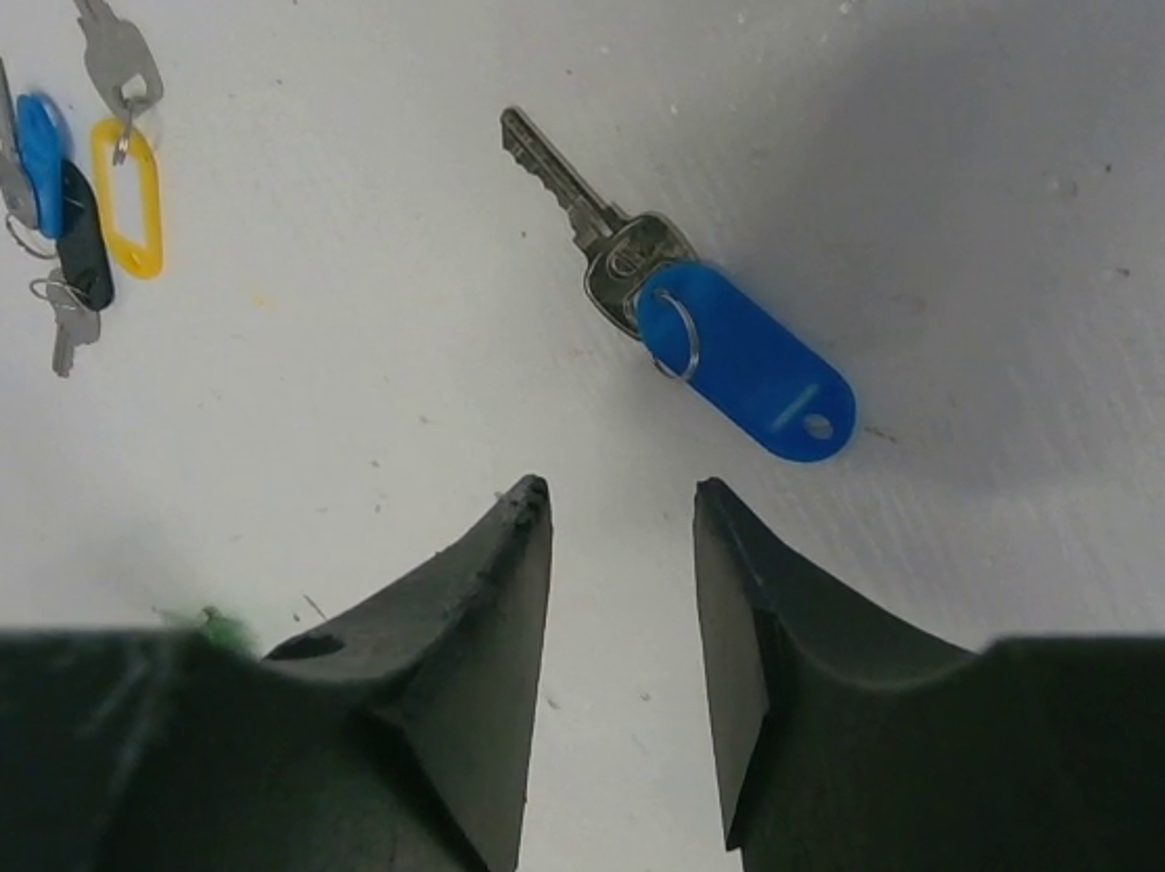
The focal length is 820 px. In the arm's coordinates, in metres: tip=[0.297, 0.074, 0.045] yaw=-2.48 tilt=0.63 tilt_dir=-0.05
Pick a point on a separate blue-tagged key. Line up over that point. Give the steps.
Separate blue-tagged key: at (695, 325)
Where the gripper would land: (689, 426)
Gap right in the image ≈ 0.002 m
Gap up in the image ≈ 0.026 m
Image right, in the arm's axes = (cos(yaw), sin(yaw)) = (cos(-2.48), sin(-2.48)) = (-0.789, -0.614)
Image up, in the arm's axes = (-sin(yaw), cos(yaw)) = (0.614, -0.789)
Move = gap right × image right + gap up × image up = 0.002 × (-0.789, -0.614) + 0.026 × (0.614, -0.789) = (0.014, -0.022) m
New position = tip + move = (0.297, 0.074) + (0.014, -0.022) = (0.311, 0.052) m
Distance to move = √(0.014² + (-0.022)²) = 0.026 m
Already lined up (within 0.02 m)? 0.026 ≥ 0.02, so no
